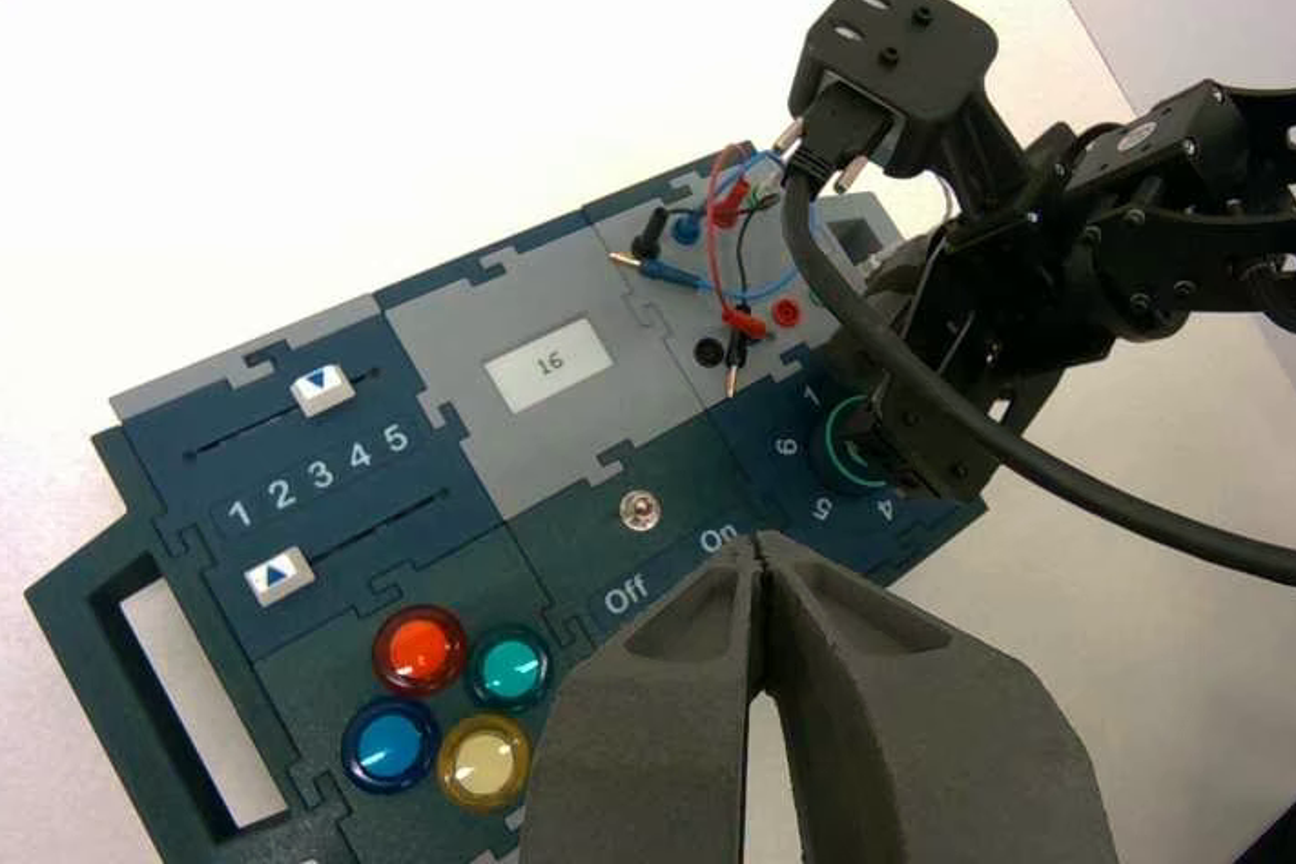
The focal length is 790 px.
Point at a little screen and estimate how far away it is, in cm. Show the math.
Pixel: (547, 365)
Opposite edges: (498, 390), (599, 339)
Span in pixels = √((599 - 498)² + (390 - 339)²) = 113 px
Physical span ≈ 4.9 cm
Depth = focal length · physical span / span in pixels = 790 · 4.9 / 113 = 34.3 cm
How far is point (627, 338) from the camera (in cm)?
35.2
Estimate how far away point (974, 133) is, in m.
0.224
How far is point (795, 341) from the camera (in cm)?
37.7
